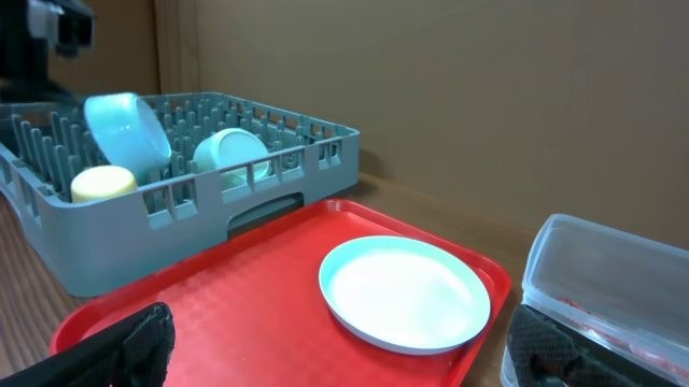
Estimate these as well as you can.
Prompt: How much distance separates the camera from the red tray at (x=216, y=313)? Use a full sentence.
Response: From where the picture was taken, the red tray at (x=216, y=313) is about 0.343 metres away.

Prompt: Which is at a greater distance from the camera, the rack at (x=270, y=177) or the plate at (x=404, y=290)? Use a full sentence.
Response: Of the rack at (x=270, y=177) and the plate at (x=404, y=290), the one with the larger depth is the rack.

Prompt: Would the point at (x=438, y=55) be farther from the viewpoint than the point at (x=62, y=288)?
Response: Yes

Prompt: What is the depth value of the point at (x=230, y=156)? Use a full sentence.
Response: The range from the camera to the point at (x=230, y=156) is 0.496 metres.

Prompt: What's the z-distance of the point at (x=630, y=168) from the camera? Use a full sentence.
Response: From where the picture was taken, the point at (x=630, y=168) is about 0.476 metres away.

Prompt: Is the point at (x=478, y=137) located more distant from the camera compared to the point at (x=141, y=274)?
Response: Yes

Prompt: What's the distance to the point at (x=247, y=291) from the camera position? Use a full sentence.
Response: Seen from the camera, the point at (x=247, y=291) lies at a depth of 0.376 metres.

